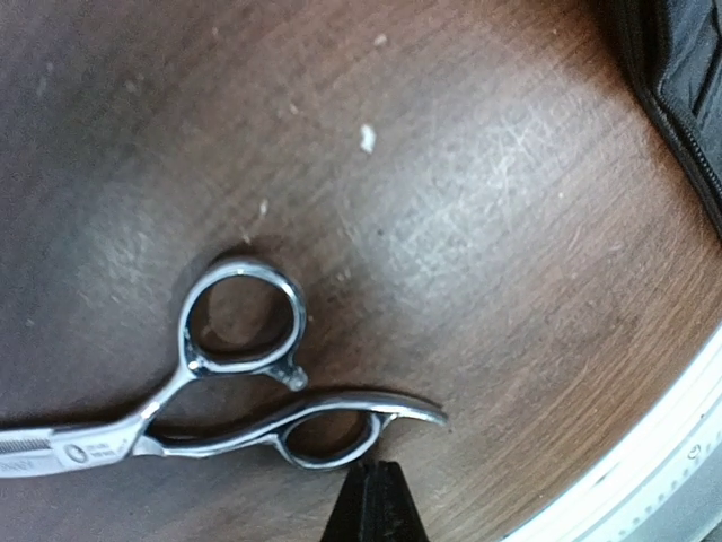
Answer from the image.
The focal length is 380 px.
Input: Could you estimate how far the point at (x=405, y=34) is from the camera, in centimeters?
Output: ~6.3 cm.
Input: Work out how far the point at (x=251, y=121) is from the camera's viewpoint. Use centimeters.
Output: ~6.4 cm.
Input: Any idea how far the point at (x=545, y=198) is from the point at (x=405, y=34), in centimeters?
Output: ~4.8 cm.
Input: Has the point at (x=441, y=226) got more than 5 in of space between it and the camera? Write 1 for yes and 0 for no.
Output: 0
